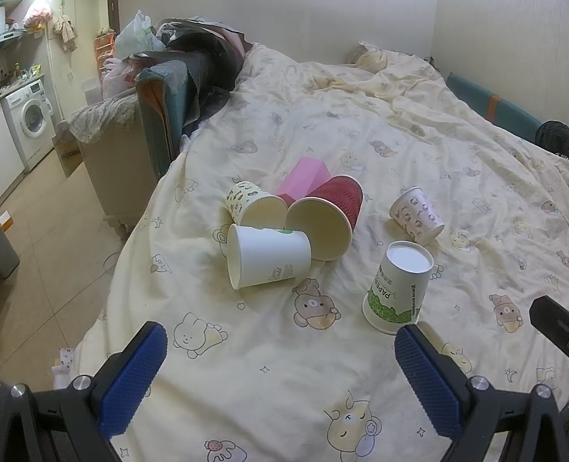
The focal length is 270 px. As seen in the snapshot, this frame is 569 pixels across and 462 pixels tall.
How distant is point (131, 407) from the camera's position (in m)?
0.064

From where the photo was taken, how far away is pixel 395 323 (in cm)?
25.3

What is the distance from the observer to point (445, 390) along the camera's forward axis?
0.197ft

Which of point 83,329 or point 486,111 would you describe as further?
point 486,111

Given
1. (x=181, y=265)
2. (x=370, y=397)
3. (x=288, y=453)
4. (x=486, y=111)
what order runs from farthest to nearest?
(x=486, y=111), (x=181, y=265), (x=370, y=397), (x=288, y=453)

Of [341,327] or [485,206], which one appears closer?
[341,327]

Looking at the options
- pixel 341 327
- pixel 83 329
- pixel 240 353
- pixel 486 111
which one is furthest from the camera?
pixel 486 111

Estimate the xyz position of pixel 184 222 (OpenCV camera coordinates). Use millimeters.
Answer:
(-128, -11, 328)

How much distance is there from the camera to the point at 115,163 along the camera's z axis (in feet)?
2.411

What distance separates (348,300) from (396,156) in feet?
1.332

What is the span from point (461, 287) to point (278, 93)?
765mm

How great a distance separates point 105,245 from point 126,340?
3.287 ft

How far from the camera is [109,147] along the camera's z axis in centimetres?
68.8

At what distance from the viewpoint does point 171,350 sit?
205 mm

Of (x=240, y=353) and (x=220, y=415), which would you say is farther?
(x=240, y=353)

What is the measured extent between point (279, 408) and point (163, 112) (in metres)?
0.551

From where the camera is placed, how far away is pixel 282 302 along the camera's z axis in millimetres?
286

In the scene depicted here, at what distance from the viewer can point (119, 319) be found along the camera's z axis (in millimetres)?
228

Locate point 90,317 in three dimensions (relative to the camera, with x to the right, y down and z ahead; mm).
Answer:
(-688, 294, 737)

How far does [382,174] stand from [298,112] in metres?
0.314

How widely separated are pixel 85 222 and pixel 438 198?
1.441m

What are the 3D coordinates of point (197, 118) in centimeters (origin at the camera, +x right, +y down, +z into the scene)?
(-21.4, -28.3, 60.4)

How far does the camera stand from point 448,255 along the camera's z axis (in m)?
0.355
